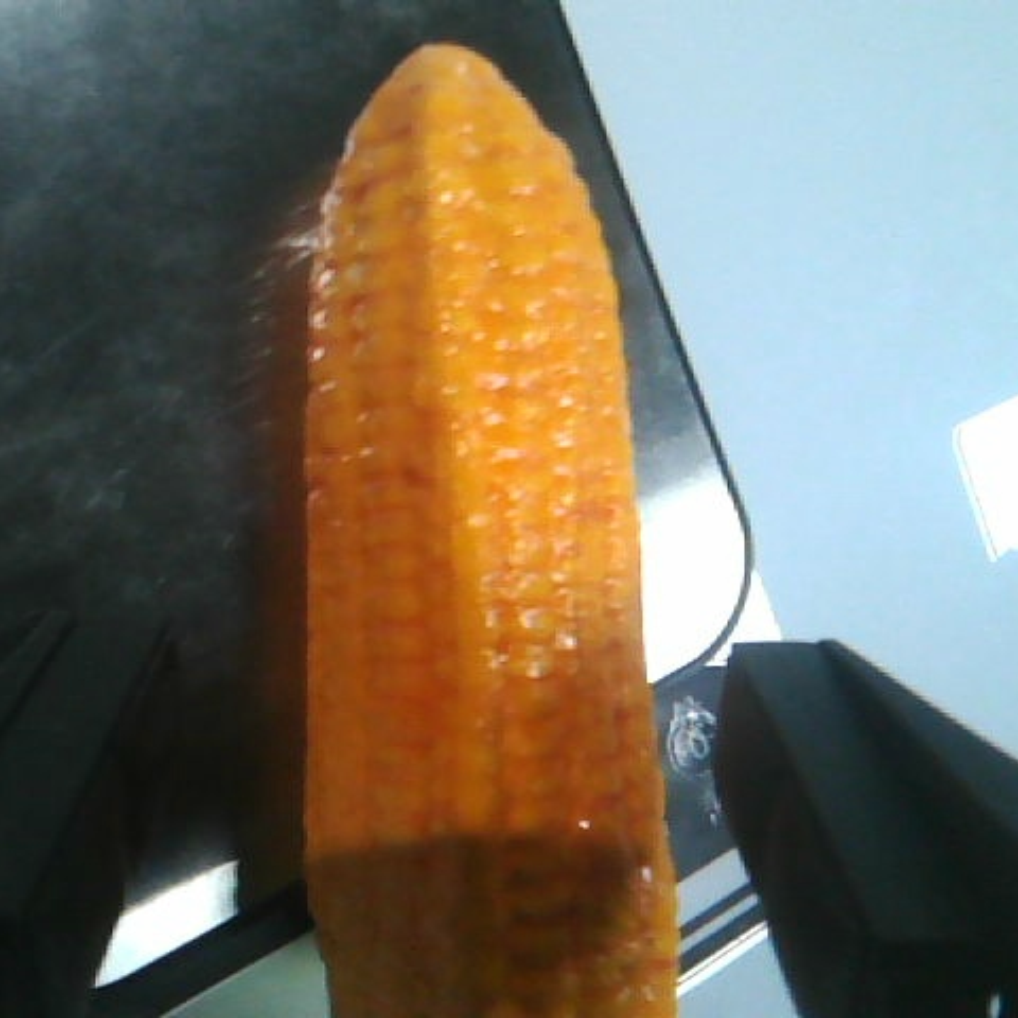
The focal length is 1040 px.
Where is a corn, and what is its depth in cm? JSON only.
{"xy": [488, 857], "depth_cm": 9.9}
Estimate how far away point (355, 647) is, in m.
0.113
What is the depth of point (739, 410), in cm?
22.4
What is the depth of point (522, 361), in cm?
11.5
